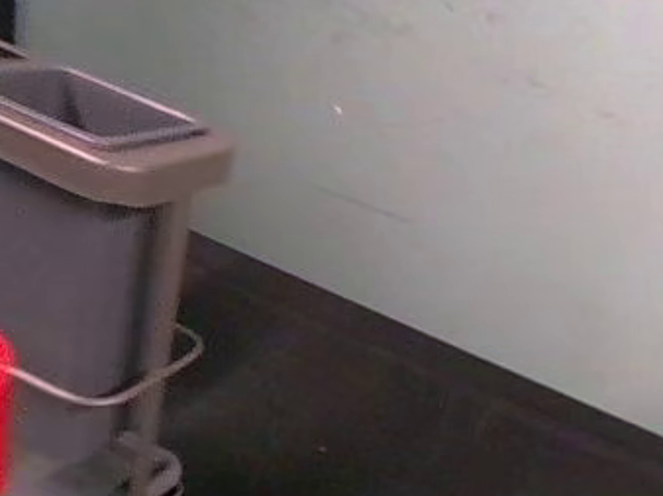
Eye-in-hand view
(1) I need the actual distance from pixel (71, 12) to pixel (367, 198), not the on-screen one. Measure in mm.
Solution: 408 mm.
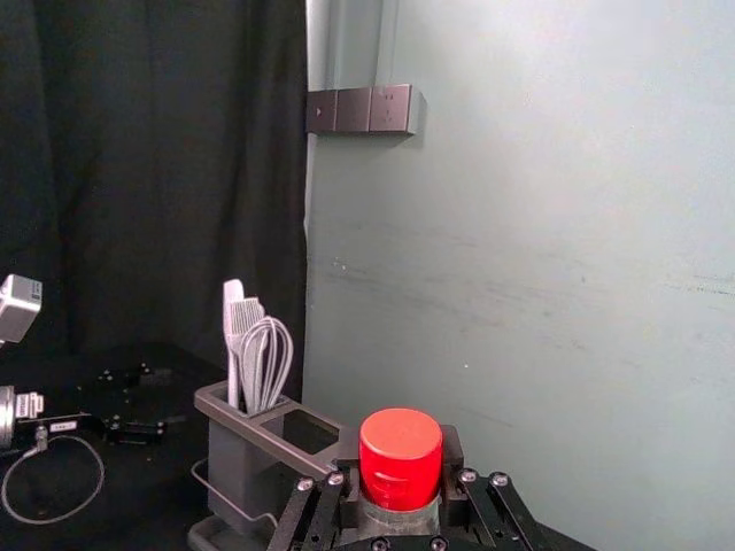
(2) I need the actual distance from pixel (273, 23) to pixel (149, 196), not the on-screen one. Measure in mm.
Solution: 433 mm.
